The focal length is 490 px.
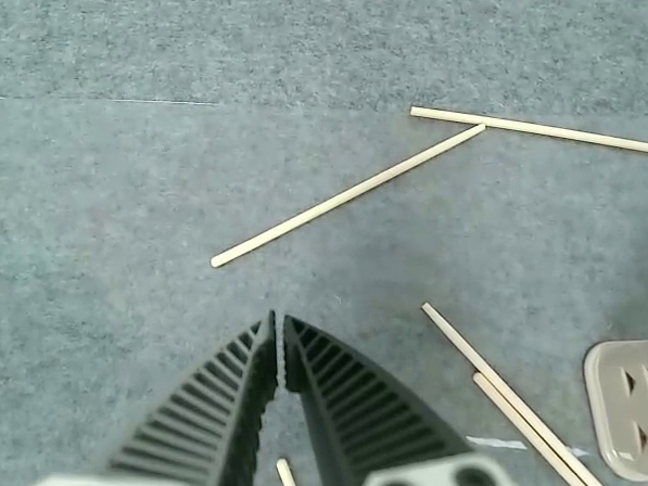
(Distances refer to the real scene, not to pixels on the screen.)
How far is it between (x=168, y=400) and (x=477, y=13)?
35.9cm

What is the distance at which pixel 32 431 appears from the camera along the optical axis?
24.6 centimetres

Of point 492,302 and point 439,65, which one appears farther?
point 439,65

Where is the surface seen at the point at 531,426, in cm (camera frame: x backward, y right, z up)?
(-27.0, 11.3, -10.0)

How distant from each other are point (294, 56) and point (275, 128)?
58 mm

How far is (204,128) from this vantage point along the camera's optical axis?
0.311 m

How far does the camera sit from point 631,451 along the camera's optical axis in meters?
0.248

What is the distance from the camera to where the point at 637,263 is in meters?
0.305

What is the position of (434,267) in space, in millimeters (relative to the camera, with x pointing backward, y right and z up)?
(-294, 66, -15)

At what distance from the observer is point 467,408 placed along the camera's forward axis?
0.269 meters

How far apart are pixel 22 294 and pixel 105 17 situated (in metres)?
0.193

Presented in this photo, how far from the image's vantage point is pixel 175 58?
0.326 metres

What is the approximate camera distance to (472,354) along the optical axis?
278mm

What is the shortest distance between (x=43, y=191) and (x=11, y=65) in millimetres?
95

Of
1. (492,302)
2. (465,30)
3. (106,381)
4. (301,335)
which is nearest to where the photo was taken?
(301,335)

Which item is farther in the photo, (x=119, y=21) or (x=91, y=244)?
(x=119, y=21)

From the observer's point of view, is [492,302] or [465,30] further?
[465,30]

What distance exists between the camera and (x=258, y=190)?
0.300 meters

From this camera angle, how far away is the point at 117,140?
0.302 m

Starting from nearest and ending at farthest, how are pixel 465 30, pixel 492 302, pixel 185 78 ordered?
pixel 492 302 < pixel 185 78 < pixel 465 30

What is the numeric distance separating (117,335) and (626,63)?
1.266 ft

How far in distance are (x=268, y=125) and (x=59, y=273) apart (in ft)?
0.500

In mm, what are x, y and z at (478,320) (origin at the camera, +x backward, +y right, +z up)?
(-286, 89, -45)
